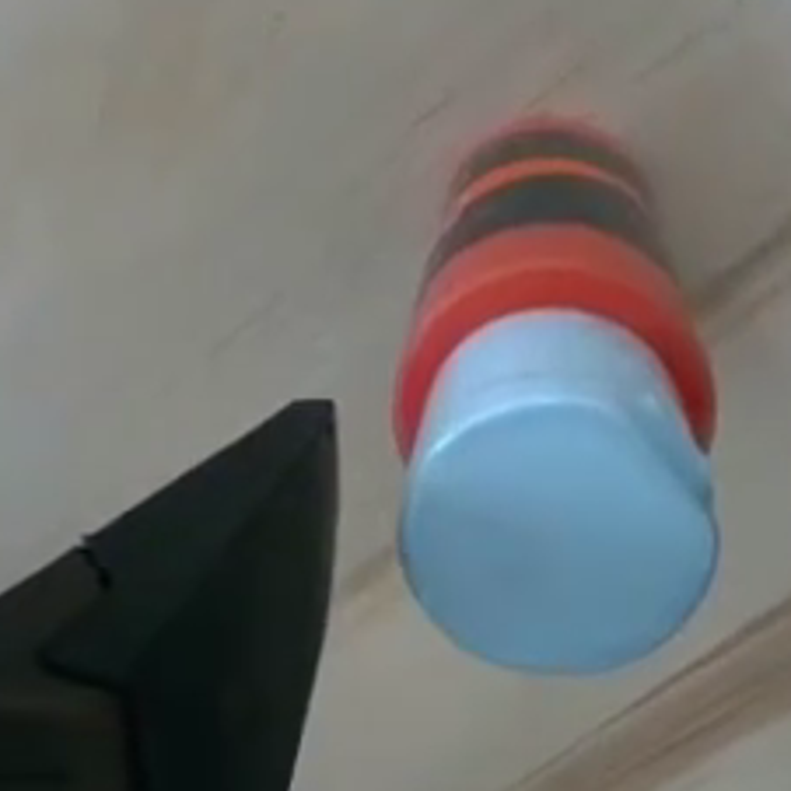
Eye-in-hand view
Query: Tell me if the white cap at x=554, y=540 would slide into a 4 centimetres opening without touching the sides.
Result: yes
